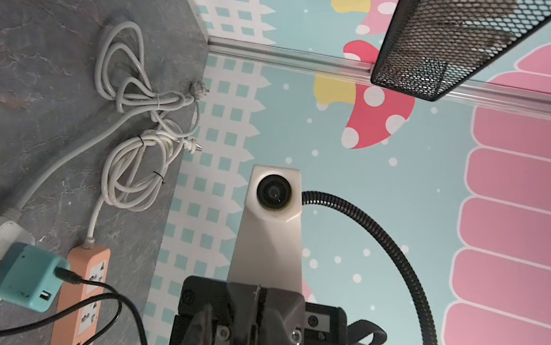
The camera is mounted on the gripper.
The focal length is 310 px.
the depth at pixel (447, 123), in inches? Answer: 29.9
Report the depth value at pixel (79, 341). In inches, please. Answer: 14.6
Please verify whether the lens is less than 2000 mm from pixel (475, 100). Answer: Yes
